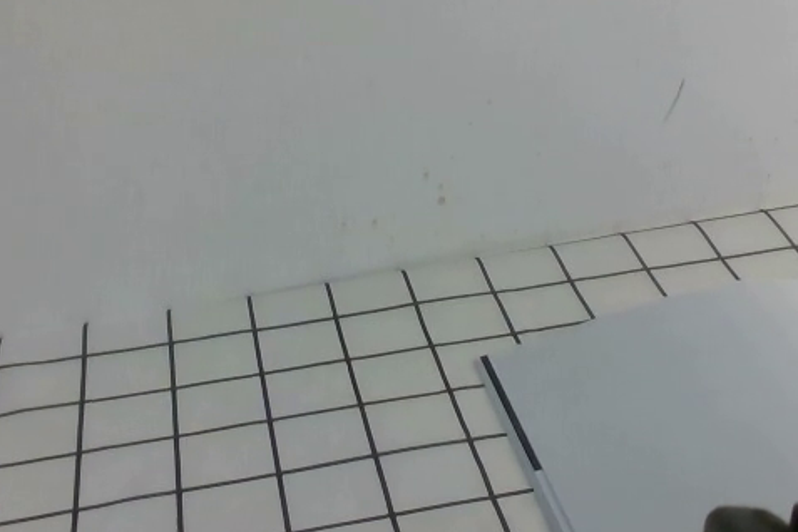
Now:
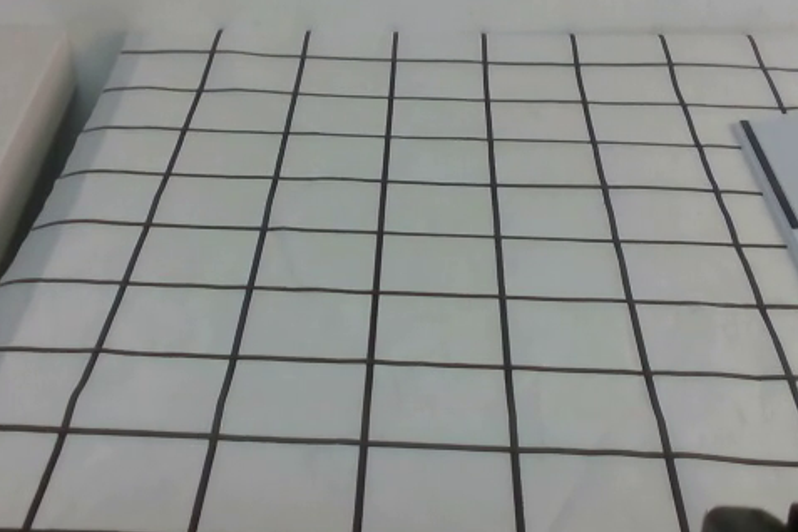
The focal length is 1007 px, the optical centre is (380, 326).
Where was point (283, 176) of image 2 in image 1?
[82, 506]
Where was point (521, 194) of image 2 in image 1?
[304, 479]
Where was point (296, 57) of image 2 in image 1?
[78, 358]
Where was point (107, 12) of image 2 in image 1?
out of view
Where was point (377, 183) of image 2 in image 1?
[172, 495]
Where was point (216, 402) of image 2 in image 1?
out of view
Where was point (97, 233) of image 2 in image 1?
out of view
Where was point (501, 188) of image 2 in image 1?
[285, 475]
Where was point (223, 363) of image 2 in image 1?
out of view
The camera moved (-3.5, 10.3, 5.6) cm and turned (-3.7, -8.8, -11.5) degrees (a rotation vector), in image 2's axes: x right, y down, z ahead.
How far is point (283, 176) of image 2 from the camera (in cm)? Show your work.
In image 1: (82, 506)
Lens distortion: small
Without the rotation = (82, 506) rotated by (3.7, 8.8, 11.5) degrees = (223, 390)
Shift in y = 390 − 176 = 214 px
Pixels from centre = 390 − 326 = 64 px
Depth = (focal length × move down − pixels from centre × move ahead) ÷ shift = (1007 × 10.3 − 64 × 5.6) ÷ 214 = (10372.1 − 358.4) ÷ 214 = 10013.7 ÷ 214 = 46.8 cm
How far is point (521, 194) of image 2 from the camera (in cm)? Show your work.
In image 1: (304, 479)
Lens distortion: small
Without the rotation = (304, 479) rotated by (3.7, 8.8, 11.5) degrees = (436, 411)
Shift in y = 411 − 194 = 217 px
Pixels from centre = 411 − 326 = 85 px
Depth = (focal length × move down − pixels from centre × move ahead) ÷ shift = (1007 × 10.3 − 85 × 5.6) ÷ 217 = (10372.1 − 476) ÷ 217 = 9896.1 ÷ 217 = 45.6 cm
